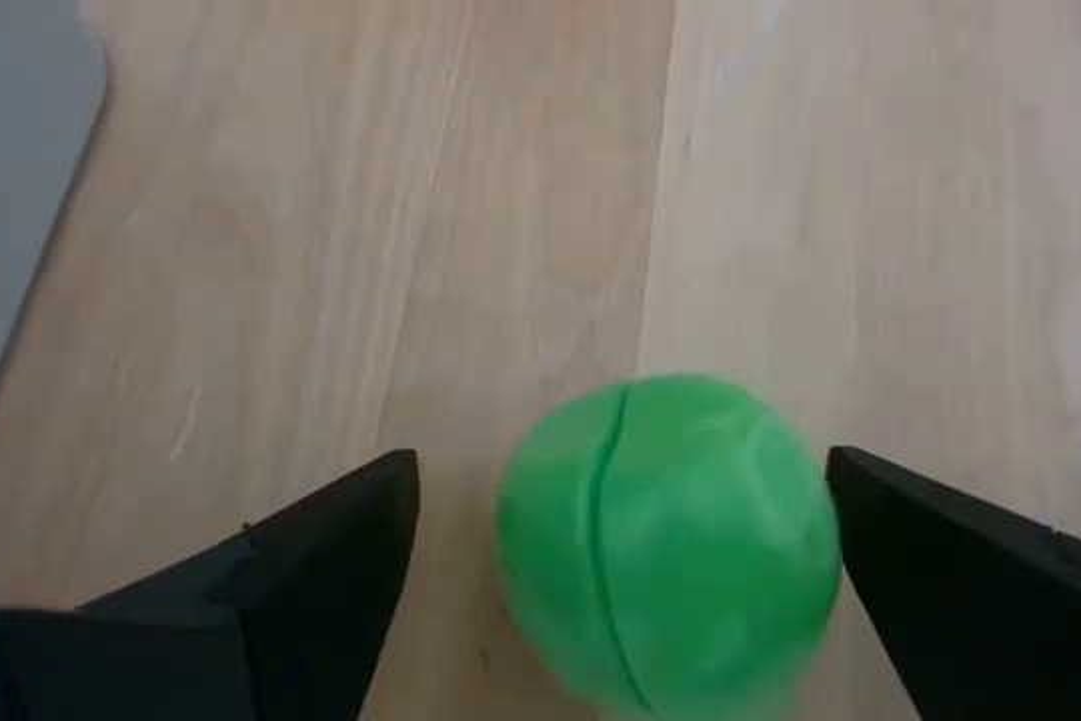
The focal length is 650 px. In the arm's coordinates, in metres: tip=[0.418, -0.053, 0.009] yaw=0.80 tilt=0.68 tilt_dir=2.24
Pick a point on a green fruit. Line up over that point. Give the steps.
Green fruit: pixel (671, 531)
Spot straight below the gripper: (619, 473)
Offset right in the image ≈ 0.001 m
Offset up in the image ≈ -0.011 m
Image right, in the arm's axes = (cos(yaw), sin(yaw)) = (cos(0.80), sin(0.80)) = (0.697, 0.717)
Image up, in the arm's axes = (-sin(yaw), cos(yaw)) = (-0.717, 0.697)
Move = offset right × image right + offset up × image up = 0.001 × (0.697, 0.717) + (-0.011) × (-0.717, 0.697) = (0.009, -0.007) m
Goal = tip + move = (0.418, -0.053) + (0.009, -0.007) = (0.427, -0.060) m
Distance to move = √(0.009² + (-0.007)²) = 0.011 m
Lined up before moving (within 0.02 m)? 0.011 < 0.02, so yes
